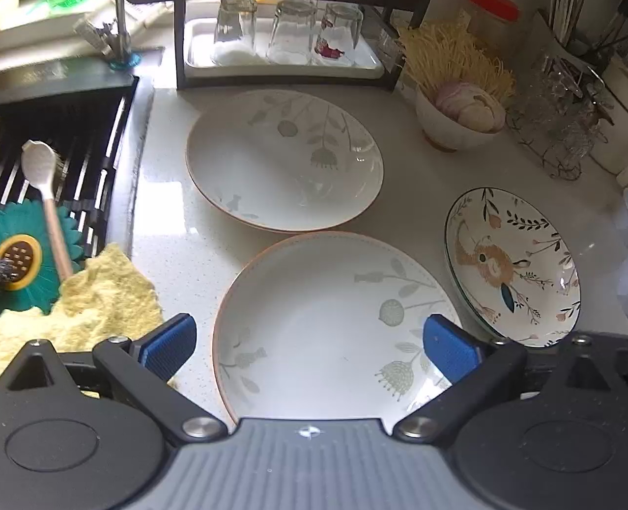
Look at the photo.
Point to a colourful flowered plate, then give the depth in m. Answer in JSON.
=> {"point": [511, 266], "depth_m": 0.35}
